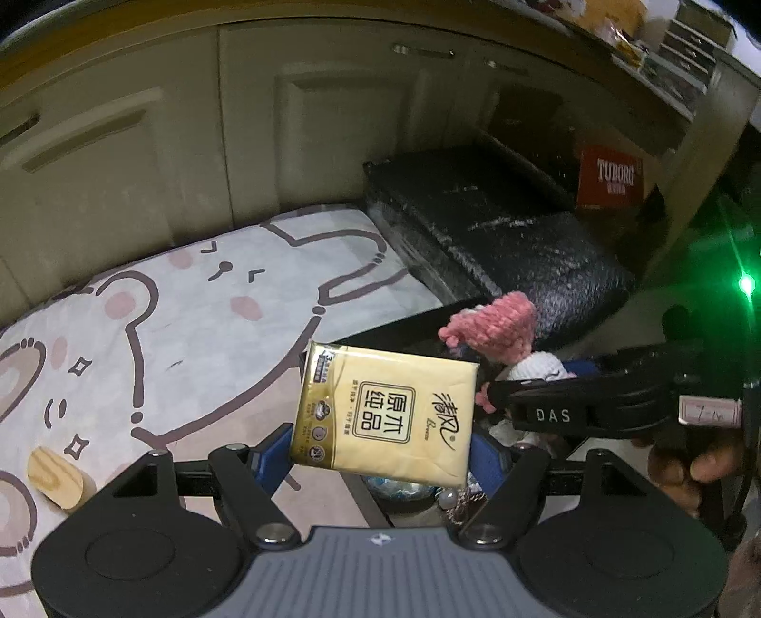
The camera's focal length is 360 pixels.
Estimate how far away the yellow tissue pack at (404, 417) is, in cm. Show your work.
Real size ≈ 6.8 cm
Endpoints: (299, 403), (471, 426)
Size in pixels = √((471 - 299)² + (426 - 403)²) = 174 px
Distance = focal length × real size / size in pixels = 360 × 6.8 / 174 = 14.1 cm
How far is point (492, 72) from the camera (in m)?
0.425
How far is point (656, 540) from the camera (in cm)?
4.5
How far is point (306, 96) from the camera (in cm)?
35.5
